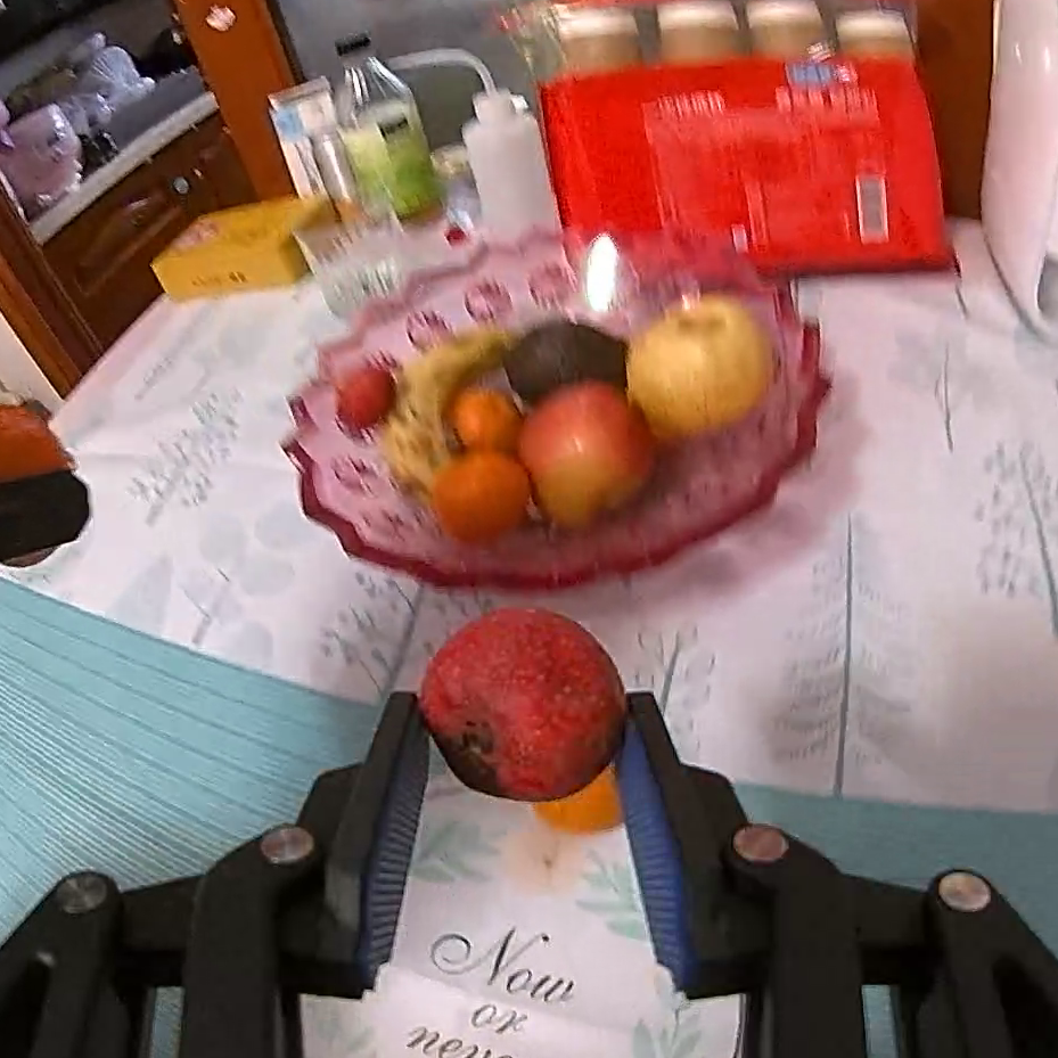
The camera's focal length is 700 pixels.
x, y, z in millimetres of the round printed emblem relative to the camera (x right, y down, z forward)? Answer: (-5, 181, 226)
